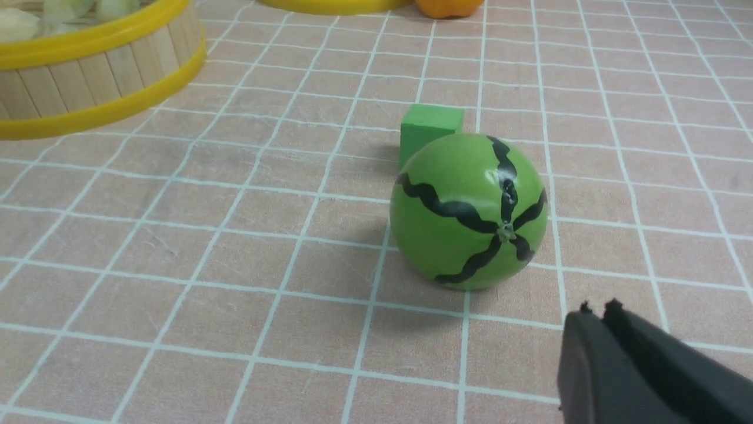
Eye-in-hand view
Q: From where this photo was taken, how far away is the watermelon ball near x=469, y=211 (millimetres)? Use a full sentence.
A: The range from the camera to the watermelon ball near x=469, y=211 is 234 mm.
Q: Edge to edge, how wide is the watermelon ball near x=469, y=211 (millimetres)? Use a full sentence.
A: The real-world width of the watermelon ball near x=469, y=211 is close to 74 mm.
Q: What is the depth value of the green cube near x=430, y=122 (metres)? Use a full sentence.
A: The distance between the lens and the green cube near x=430, y=122 is 0.33 m.
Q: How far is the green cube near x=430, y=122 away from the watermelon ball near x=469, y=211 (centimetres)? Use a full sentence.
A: distance from the green cube near x=430, y=122 to the watermelon ball near x=469, y=211 is roughly 11 cm
